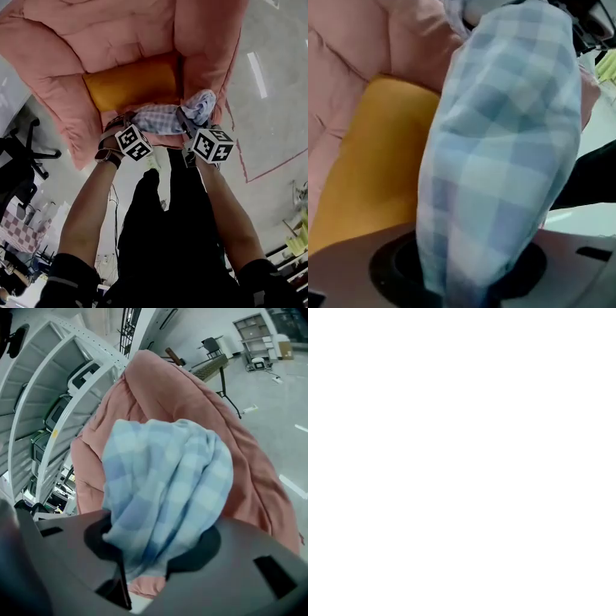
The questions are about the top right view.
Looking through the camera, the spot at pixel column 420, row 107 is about 152 mm away.
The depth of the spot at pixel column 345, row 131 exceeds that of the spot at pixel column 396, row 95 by 33 mm.
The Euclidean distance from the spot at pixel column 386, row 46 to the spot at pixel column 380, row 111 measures 140 mm.
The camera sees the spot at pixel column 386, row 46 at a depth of 158 mm.
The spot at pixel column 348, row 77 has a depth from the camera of 156 mm.
